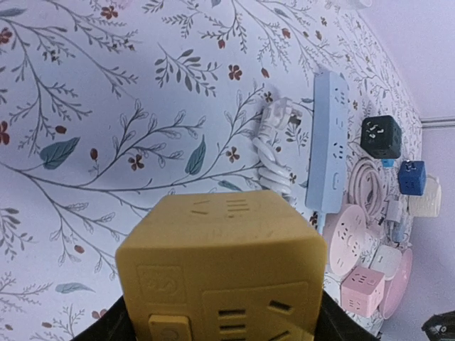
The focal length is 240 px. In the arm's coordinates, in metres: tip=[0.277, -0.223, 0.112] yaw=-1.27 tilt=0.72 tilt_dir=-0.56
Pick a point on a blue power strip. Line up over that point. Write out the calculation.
Blue power strip: at (329, 141)
Where the gripper would land: (226, 289)
Offset right in the picture ≈ 0.187 m
Offset up in the picture ≈ 0.081 m
Picture right, in the arm's axes = (cos(yaw), sin(yaw)) = (cos(-1.27), sin(-1.27)) = (0.296, -0.955)
Picture up, in the arm's axes = (-sin(yaw), cos(yaw)) = (0.955, 0.296)
Move = offset right × picture right + offset up × picture up = 0.187 × (0.296, -0.955) + 0.081 × (0.955, 0.296) = (0.133, -0.155) m
Goal = tip + move = (0.277, -0.223) + (0.133, -0.155) = (0.410, -0.378) m
Length of the move = √(0.133² + (-0.155)²) = 0.204 m
Lined up before moving (within 0.02 m)? 0.204 ≥ 0.02, so no
